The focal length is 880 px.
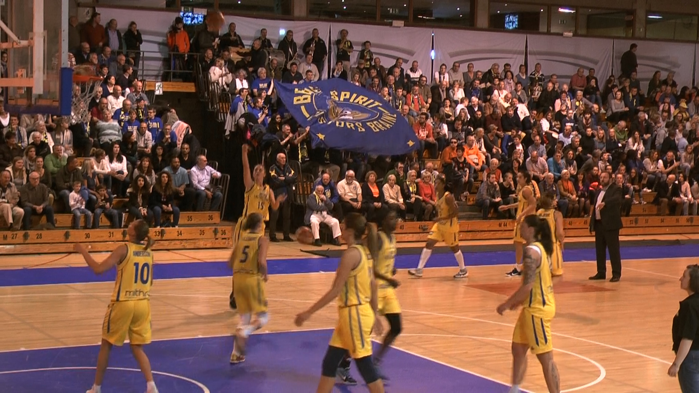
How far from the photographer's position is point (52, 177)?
17.7m

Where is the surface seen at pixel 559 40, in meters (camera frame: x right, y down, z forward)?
(7.06, -5.26, 29.70)

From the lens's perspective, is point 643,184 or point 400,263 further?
point 643,184

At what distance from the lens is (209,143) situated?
23.0 m

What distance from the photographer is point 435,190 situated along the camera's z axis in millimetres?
21234

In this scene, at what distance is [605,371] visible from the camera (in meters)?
9.55

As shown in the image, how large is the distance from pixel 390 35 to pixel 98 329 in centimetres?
1783

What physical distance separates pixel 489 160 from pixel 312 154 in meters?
4.76

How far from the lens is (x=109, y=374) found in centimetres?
890

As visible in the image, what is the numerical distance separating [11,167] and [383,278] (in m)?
11.3

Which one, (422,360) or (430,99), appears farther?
(430,99)

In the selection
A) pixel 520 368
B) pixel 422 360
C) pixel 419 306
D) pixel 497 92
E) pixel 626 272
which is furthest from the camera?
pixel 497 92

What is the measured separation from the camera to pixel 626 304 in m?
13.9

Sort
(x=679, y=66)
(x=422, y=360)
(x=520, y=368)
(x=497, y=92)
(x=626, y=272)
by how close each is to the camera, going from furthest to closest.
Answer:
(x=679, y=66)
(x=497, y=92)
(x=626, y=272)
(x=422, y=360)
(x=520, y=368)

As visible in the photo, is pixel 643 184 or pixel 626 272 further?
pixel 643 184

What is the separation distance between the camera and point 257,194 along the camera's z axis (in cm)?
1198

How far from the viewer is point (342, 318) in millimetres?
7117

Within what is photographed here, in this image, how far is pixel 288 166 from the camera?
64.0 ft

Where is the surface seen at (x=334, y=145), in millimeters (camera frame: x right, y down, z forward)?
(-343, -1181, 20547)

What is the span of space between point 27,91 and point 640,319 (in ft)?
28.8

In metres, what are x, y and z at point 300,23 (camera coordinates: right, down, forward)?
(-1.41, -4.99, 25.50)

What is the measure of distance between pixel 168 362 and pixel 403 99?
15.4 m

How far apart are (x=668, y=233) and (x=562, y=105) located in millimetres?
4949
